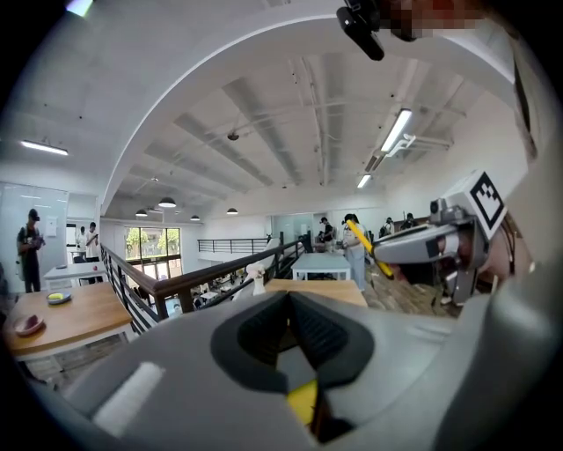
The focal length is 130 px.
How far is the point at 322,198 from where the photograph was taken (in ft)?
18.882

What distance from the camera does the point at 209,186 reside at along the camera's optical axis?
5.582 meters

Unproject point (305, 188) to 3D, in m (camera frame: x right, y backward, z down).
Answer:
(0.954, -5.925, -1.671)

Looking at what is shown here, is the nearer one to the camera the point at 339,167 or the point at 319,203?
the point at 339,167

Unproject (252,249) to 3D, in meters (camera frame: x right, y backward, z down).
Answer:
(-1.549, -6.270, 1.228)

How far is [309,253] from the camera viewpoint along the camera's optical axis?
2.867m

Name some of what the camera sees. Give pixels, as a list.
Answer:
- knife (367, 247)

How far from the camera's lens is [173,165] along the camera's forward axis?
3.224m

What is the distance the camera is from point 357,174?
4673mm

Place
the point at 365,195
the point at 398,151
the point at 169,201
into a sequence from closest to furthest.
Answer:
the point at 398,151 < the point at 169,201 < the point at 365,195

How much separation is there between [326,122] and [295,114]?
26.54 inches

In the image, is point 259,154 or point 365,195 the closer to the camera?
point 259,154

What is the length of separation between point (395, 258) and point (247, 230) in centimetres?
656.5

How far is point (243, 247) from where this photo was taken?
6.378 metres

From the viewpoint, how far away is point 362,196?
5.308 meters

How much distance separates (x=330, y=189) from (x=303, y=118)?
12.316 feet

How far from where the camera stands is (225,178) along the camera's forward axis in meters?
5.262

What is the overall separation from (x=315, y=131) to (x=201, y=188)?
5.300 m
